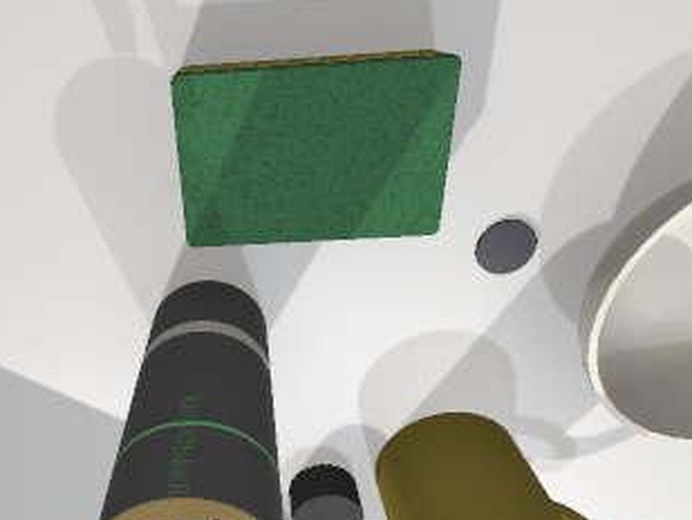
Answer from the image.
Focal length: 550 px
I want to know how far the coin at pixel (505, 247) is from the camera. 26.1 centimetres
Depth check: is the cap at pixel (325, 505) in front of the can at pixel (193, 456) from the camera's point of view? no
What's the camera depth reading for the mug at pixel (473, 505)? 24.2 centimetres
please estimate depth for the sponge at pixel (314, 146) 20.1 centimetres
Depth ordering question: the point at (213, 128) in front of the point at (101, 465) relative to the camera? yes
